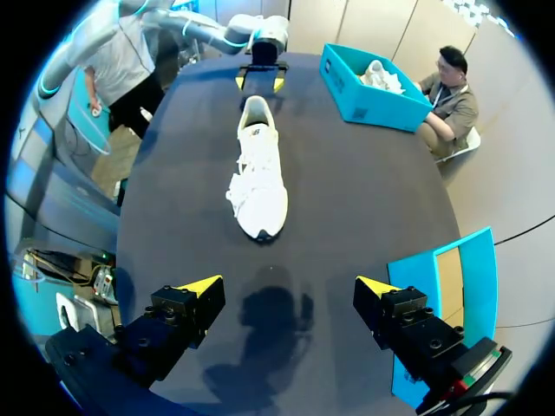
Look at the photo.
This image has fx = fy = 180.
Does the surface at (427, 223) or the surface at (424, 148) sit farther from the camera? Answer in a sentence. Ranking the surface at (427, 223) and the surface at (424, 148) by depth, the farther comes out as the surface at (424, 148).
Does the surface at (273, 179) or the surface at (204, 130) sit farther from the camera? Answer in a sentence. Ranking the surface at (273, 179) and the surface at (204, 130) by depth, the farther comes out as the surface at (204, 130).
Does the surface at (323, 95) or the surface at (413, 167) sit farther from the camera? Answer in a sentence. Ranking the surface at (323, 95) and the surface at (413, 167) by depth, the farther comes out as the surface at (323, 95).
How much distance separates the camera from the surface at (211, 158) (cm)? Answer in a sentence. The camera sees the surface at (211, 158) at a depth of 40.0 centimetres.
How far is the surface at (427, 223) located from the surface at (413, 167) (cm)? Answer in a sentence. The estimated distance from the surface at (413, 167) to the surface at (427, 223) is 17.5 centimetres.
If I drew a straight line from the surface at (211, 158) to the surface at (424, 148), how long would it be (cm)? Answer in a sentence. The distance separating the surface at (211, 158) and the surface at (424, 148) is roughly 68.4 centimetres.
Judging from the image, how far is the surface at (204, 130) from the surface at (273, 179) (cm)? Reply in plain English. Straight-line distance, the surface at (204, 130) to the surface at (273, 179): 29.8 centimetres.
